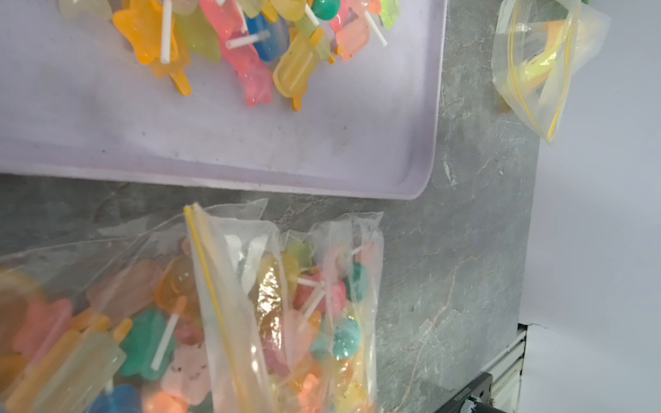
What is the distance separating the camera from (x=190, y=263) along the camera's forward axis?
0.14m

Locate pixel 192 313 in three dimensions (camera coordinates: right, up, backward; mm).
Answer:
(-53, -39, -128)

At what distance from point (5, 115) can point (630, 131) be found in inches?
28.28

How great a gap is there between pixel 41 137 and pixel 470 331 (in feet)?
1.46

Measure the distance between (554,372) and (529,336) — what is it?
6.1cm

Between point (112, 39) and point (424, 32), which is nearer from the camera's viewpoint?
point (112, 39)

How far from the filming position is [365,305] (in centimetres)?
22.5

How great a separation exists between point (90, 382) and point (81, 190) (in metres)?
0.06

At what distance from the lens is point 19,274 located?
0.305ft

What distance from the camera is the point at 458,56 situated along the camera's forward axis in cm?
35.0

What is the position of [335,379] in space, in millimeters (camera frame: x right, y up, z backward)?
(2, -91, -197)

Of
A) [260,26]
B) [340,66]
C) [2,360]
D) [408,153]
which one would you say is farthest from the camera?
[408,153]

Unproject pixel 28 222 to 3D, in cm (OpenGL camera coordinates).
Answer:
(-9.3, -0.4, -9.6)

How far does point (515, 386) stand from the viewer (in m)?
0.63

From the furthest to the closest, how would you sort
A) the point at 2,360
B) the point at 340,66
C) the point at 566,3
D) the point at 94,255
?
the point at 566,3 > the point at 340,66 > the point at 94,255 > the point at 2,360

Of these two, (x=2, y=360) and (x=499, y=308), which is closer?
(x=2, y=360)

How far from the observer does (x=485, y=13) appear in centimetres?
39.3

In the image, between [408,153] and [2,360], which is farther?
[408,153]

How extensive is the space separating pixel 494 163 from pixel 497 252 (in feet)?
0.35

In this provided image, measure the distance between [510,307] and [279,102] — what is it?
20.48 inches

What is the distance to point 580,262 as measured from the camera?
2.030 ft

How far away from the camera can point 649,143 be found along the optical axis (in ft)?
1.93

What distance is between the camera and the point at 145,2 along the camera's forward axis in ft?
0.37
